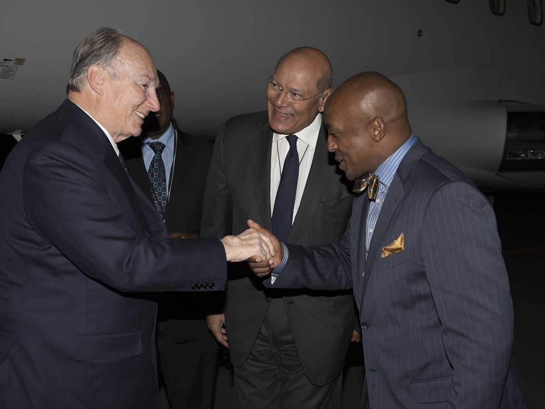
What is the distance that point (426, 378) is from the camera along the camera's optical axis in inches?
59.5

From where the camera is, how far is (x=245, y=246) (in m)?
1.79

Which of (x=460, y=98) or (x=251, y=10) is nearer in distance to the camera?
(x=251, y=10)

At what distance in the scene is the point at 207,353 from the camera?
269 cm

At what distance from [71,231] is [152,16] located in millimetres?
2415

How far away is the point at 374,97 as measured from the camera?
1.61 m

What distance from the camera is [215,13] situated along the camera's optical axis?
3630mm

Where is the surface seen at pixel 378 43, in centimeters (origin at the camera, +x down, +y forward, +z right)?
(-144, 450, 95)

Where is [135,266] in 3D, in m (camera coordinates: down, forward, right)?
(0.18, 1.49, -0.41)

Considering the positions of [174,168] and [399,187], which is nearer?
[399,187]

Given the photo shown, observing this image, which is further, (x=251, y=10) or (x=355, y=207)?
(x=251, y=10)

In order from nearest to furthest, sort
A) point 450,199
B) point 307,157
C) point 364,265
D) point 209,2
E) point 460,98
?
point 450,199 → point 364,265 → point 307,157 → point 209,2 → point 460,98

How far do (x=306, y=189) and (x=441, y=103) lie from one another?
3.39 m

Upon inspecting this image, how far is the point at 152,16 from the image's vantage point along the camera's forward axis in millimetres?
3398

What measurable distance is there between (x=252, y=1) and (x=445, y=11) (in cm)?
222

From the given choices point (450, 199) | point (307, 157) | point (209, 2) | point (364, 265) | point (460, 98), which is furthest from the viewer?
point (460, 98)

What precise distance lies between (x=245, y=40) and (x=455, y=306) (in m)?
2.99

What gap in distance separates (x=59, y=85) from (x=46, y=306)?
2260 millimetres

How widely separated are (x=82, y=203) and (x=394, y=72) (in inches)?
154

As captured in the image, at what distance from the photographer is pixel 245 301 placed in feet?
7.57

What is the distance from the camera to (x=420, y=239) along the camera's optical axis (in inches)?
57.3

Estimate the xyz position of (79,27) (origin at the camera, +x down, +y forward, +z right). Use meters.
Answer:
(-1.12, 3.15, -1.22)

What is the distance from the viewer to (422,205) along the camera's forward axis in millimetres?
1453
